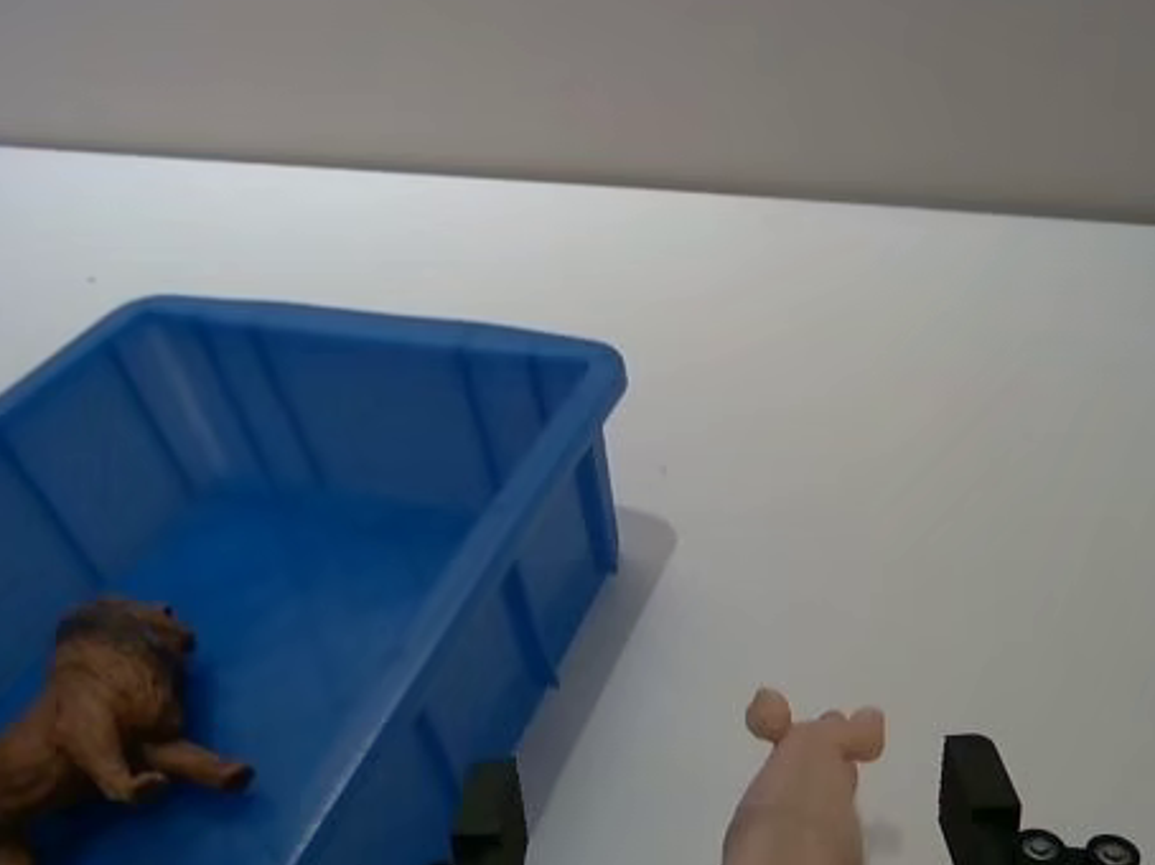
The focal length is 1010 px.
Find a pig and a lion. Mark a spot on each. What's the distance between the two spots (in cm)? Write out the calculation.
Pig: pixel (797, 858), depth ≈ 19.6 cm
Lion: pixel (47, 761), depth ≈ 24.5 cm
Offset across the image ≈ 18.1 cm
Depth offset = 24.5 − 19.6 = 4.9 cm
Distance = √(offset across the image² + depth offset²) = √(18.1² + 4.9²) = 18.8 cm
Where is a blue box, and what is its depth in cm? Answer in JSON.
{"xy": [380, 329], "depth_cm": 30.2}
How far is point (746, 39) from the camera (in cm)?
45.2
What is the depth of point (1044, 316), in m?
0.396
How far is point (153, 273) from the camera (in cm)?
48.2
